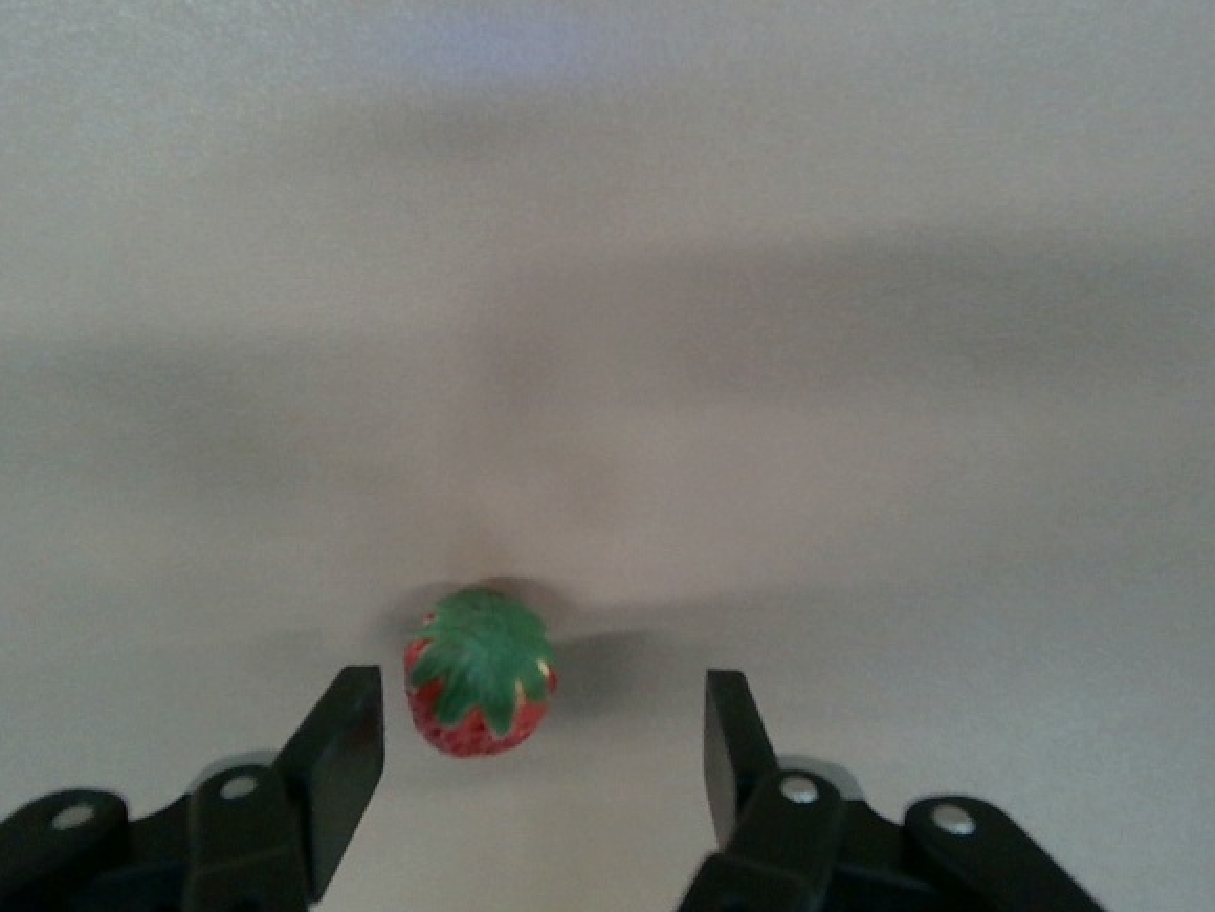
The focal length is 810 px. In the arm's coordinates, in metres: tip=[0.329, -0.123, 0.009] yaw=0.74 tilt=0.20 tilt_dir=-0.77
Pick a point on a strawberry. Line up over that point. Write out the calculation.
Strawberry: at (478, 659)
Spot straight below the gripper: (548, 707)
Offset right in the image ≈ -0.013 m
Offset up in the image ≈ 0.014 m
Image right, in the arm's axes = (cos(yaw), sin(yaw)) = (cos(0.74), sin(0.74)) = (0.738, 0.674)
Image up, in the arm's axes = (-sin(yaw), cos(yaw)) = (-0.674, 0.738)
Move = offset right · image right + offset up · image up = -0.013 · (0.738, 0.674) + 0.014 · (-0.674, 0.738) = (-0.019, 0.002) m
Goal = tip + move = (0.329, -0.123) + (-0.019, 0.002) = (0.310, -0.121) m
Distance to move = √((-0.019)² + 0.002²) = 0.019 m
Lined up before moving (within 0.02 m)? 0.019 < 0.02, so yes
